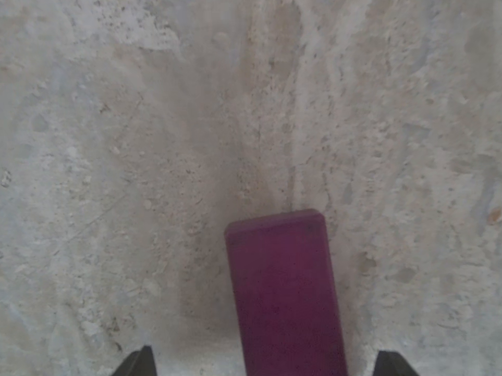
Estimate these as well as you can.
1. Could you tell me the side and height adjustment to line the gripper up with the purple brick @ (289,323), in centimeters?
right 0.6 cm, up 0.7 cm
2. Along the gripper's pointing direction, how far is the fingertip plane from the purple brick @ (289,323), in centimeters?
0.6 cm
